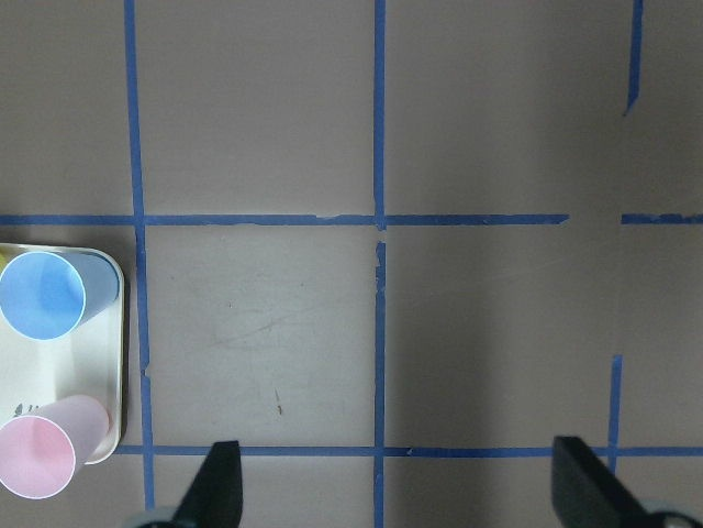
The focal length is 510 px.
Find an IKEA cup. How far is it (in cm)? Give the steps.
Pixel: (47, 444)
Edge pixels: (18, 417), (80, 467)
Apparent size = sqrt((80 - 18)^2 + (467 - 417)^2) = 80 px
True size ≈ 7.1 cm
Depth = focal length * true size / apparent size = 510 * 7.1 / 80 = 45.3 cm
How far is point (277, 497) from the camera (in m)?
0.536
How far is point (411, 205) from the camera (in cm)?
50.1
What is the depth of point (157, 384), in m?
0.525
